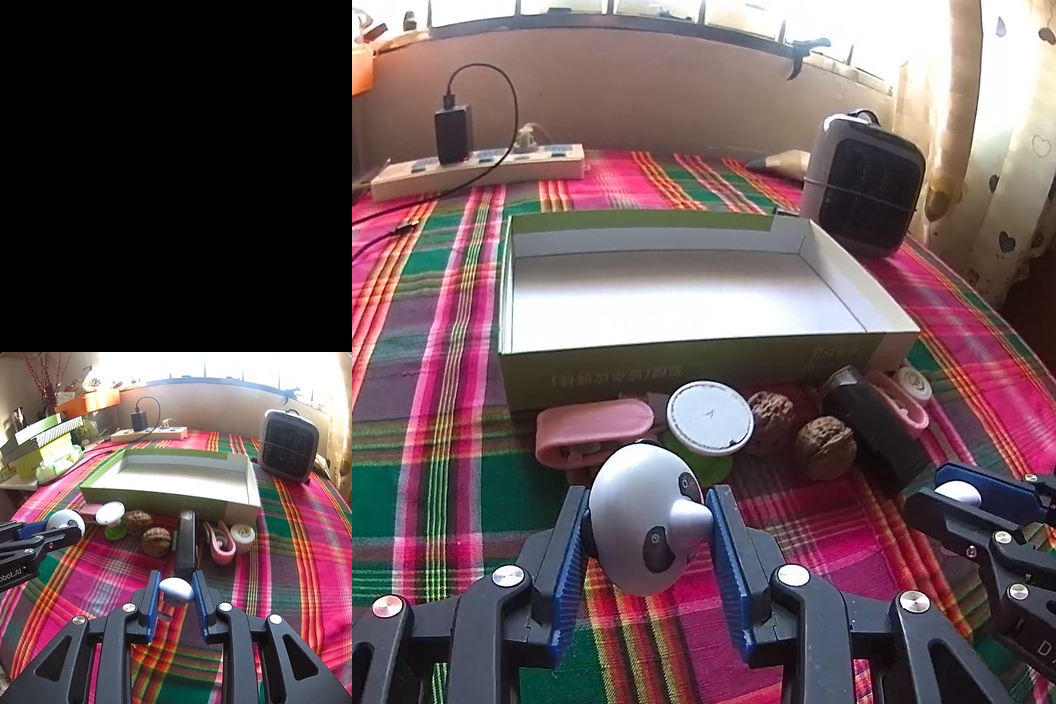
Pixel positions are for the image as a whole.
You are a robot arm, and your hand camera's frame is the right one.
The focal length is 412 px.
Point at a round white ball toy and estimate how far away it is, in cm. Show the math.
Position in the image: (648, 527)
Edges: (593, 483), (692, 553)
Apparent span = √((692 - 593)² + (553 - 483)²) = 121 px
Actual span ≈ 3.2 cm
Distance from the camera = focal length · actual span / apparent span = 412 · 3.2 / 121 = 10.9 cm
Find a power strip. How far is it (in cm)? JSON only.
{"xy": [476, 165], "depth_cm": 36.9}
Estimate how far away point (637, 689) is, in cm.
11.2
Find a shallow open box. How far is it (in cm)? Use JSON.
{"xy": [695, 340], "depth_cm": 17.7}
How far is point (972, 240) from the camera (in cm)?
67.5
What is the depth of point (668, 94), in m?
0.510
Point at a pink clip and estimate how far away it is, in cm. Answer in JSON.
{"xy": [592, 430], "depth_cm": 15.6}
